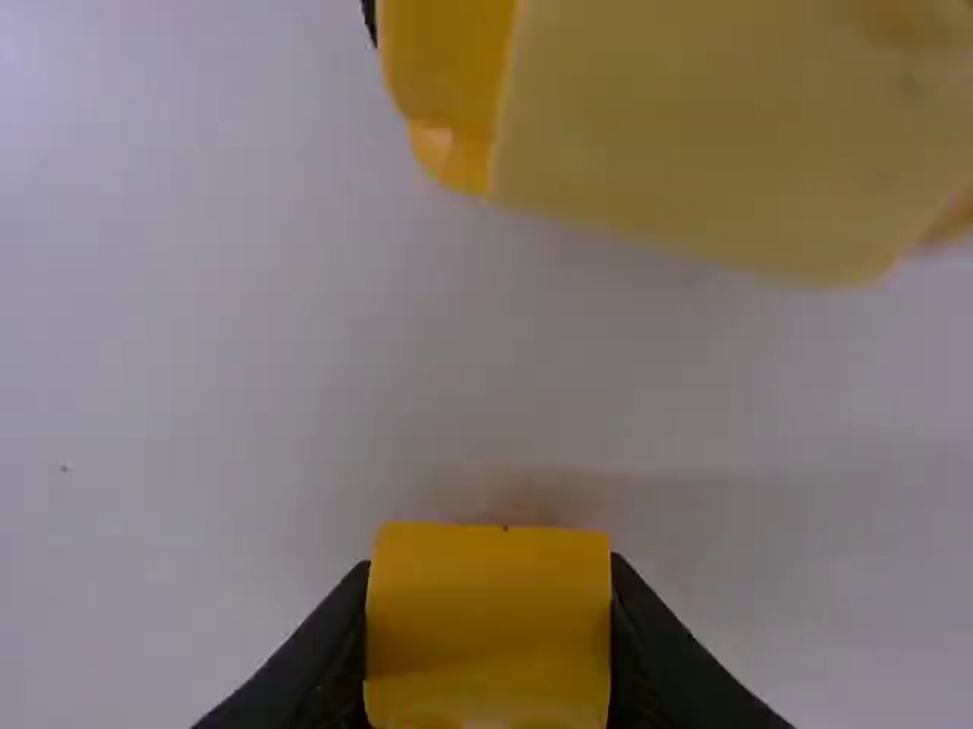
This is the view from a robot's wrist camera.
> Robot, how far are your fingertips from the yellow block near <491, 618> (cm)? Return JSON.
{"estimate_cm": 1.8}
